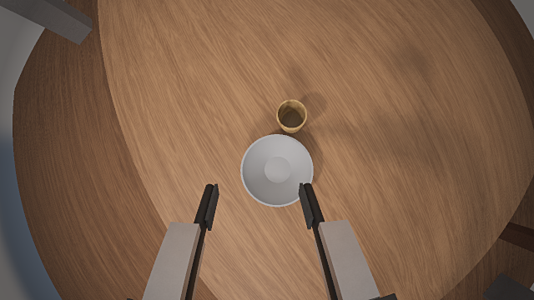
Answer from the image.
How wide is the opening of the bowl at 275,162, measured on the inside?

9 centimetres.

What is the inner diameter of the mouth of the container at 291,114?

3 centimetres.

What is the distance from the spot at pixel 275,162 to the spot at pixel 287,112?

7 centimetres.

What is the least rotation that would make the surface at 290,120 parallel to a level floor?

0 deg.

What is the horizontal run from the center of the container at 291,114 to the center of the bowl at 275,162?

7 centimetres.

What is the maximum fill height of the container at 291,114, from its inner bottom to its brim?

5 centimetres.

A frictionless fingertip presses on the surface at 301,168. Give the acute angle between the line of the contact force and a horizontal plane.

48 deg.

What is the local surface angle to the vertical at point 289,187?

50 deg.

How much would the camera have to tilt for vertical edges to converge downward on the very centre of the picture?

7 deg.

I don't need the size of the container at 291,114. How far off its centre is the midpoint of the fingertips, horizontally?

8 centimetres.

